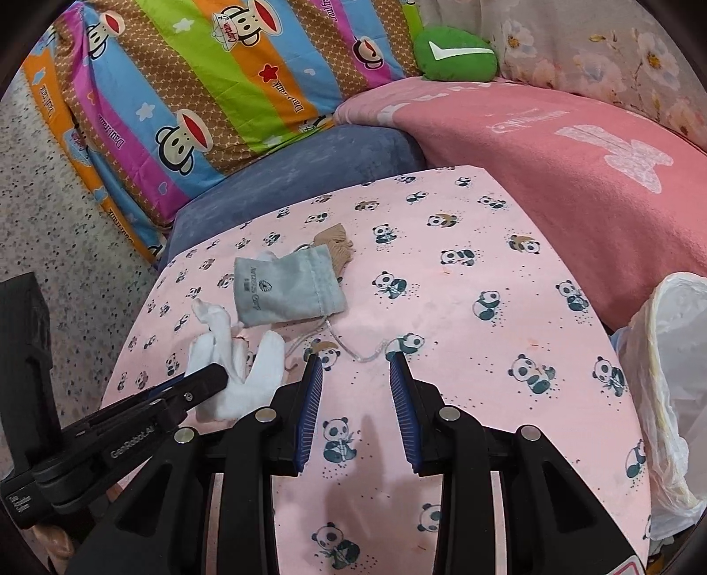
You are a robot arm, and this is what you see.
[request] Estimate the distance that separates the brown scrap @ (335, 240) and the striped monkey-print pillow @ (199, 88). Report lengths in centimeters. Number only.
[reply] 77.8
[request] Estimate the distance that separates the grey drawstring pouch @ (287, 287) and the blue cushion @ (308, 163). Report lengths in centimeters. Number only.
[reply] 52.8
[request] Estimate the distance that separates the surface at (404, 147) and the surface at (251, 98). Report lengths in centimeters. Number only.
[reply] 52.6
